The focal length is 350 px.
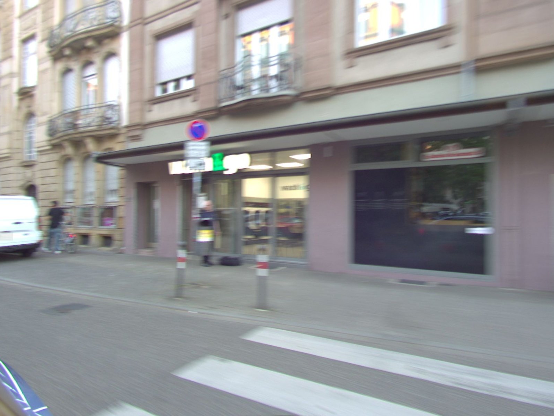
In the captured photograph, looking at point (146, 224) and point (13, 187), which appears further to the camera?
point (13, 187)

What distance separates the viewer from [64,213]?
41.3ft

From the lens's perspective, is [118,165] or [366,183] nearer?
[366,183]

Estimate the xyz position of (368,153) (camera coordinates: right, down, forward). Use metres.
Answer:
(2.69, -1.55, 10.06)

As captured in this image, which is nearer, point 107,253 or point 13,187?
point 107,253

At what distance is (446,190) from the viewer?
12.7 m

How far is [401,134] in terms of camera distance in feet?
23.6

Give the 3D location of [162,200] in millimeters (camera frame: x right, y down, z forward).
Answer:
(-3612, -236, 11006)

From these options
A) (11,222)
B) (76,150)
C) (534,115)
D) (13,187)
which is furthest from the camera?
(13,187)

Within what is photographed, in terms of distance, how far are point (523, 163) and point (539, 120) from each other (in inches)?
30.1

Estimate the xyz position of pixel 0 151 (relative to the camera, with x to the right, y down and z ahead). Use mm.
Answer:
(-13227, -2628, 16934)

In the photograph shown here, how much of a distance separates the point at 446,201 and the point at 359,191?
684 centimetres

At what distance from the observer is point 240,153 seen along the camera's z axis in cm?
949

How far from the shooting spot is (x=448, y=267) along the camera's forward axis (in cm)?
668

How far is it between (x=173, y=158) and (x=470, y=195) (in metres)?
10.3

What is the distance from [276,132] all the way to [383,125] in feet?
7.47

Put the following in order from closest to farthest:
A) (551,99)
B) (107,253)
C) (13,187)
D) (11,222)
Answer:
1. (551,99)
2. (11,222)
3. (107,253)
4. (13,187)

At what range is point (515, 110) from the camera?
17.7ft

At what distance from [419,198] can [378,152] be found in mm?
4363

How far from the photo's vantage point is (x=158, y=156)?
33.7 feet

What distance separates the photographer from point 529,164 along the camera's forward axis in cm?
600

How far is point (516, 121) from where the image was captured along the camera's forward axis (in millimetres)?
5787

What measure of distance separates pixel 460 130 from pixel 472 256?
7.71 feet
